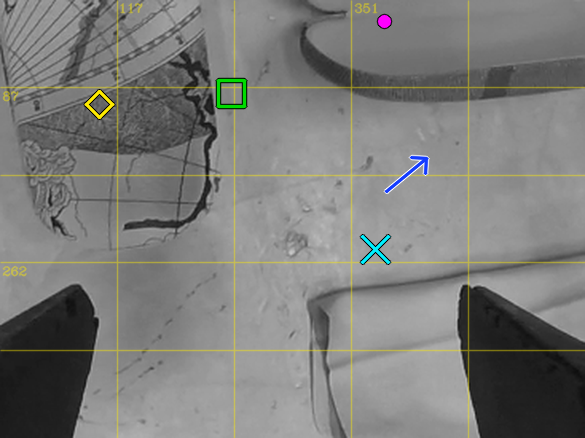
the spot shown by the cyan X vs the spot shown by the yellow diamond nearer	the spot shown by the yellow diamond
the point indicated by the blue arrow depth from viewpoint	0.254 m
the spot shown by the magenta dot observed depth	0.248 m
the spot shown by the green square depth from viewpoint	0.228 m
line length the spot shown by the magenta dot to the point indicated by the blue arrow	0.057 m
